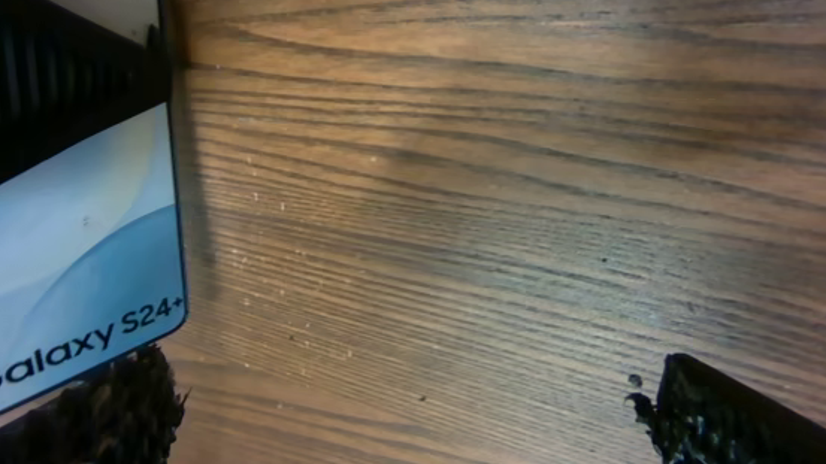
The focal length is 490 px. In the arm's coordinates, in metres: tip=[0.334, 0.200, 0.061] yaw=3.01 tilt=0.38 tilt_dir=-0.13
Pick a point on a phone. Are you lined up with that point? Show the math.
Phone: at (69, 290)
Going straight down, the gripper lands at: (508, 225)
Gap right in the image ~ -0.140 m
Gap up in the image ~ -0.028 m
Image right, in the arm's axes = (cos(yaw), sin(yaw)) = (cos(3.01), sin(3.01)) = (-0.991, 0.131)
Image up, in the arm's axes = (-sin(yaw), cos(yaw)) = (-0.131, -0.991)
Move = gap right * image right + gap up * image up = -0.140 * (-0.991, 0.131) + (-0.028) * (-0.131, -0.991) = (0.142, 0.009) m
New position = tip + move = (0.334, 0.200) + (0.142, 0.009) = (0.476, 0.209) m
Length of the move = sqrt(0.142**2 + 0.009**2) = 0.142 m
Lined up (within 0.02 m)? 0.142 >= 0.02, so no
